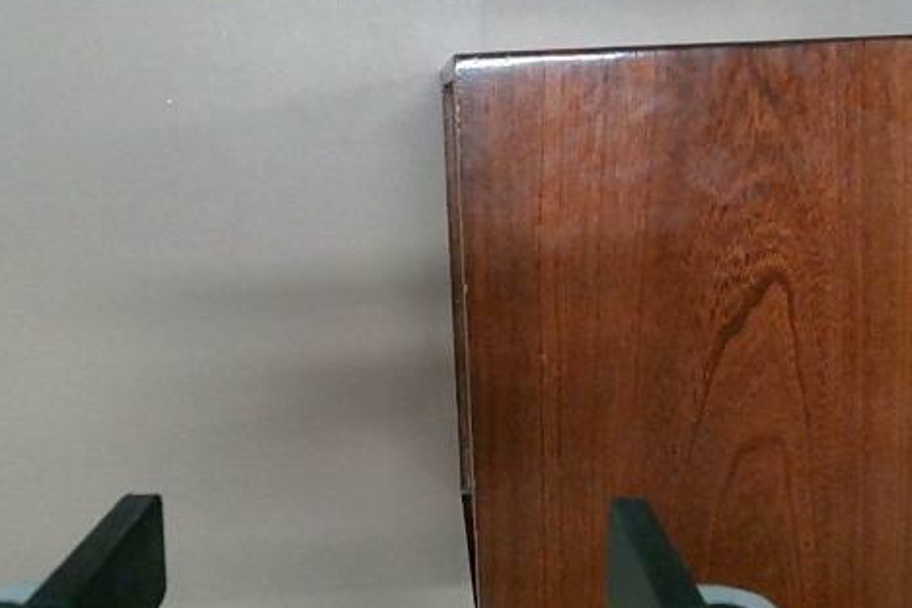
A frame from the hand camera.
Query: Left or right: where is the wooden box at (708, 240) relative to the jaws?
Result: Right
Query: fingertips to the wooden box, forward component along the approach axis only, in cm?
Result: ~21.3 centimetres
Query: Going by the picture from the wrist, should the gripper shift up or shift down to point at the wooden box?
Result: Up
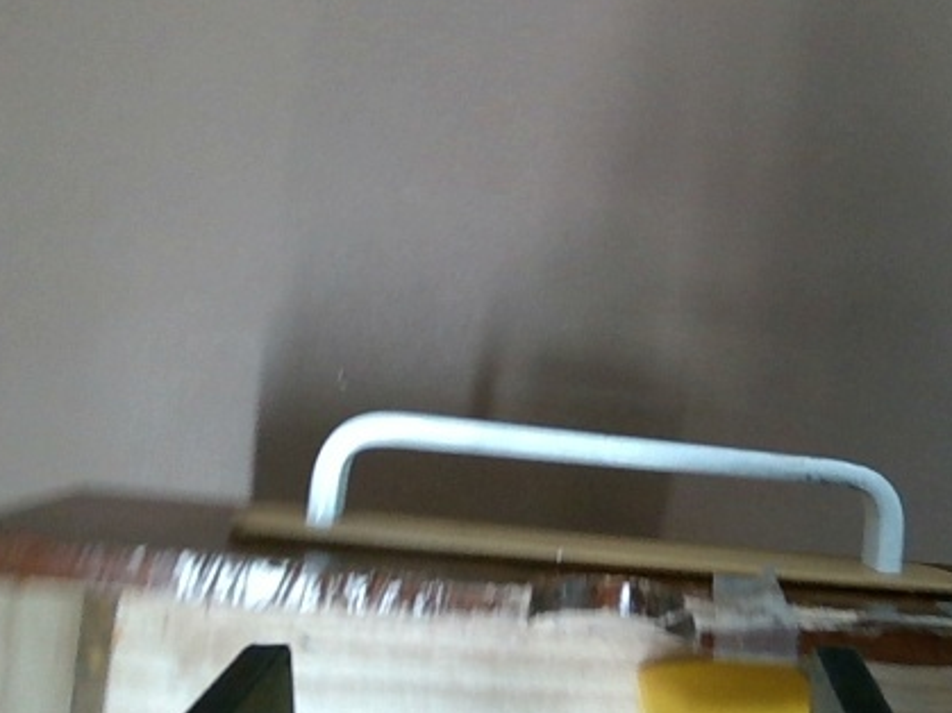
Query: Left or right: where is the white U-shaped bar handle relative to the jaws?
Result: Left
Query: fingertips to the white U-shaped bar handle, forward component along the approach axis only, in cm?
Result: ~8.7 centimetres
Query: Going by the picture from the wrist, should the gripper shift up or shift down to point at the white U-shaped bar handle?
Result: Up
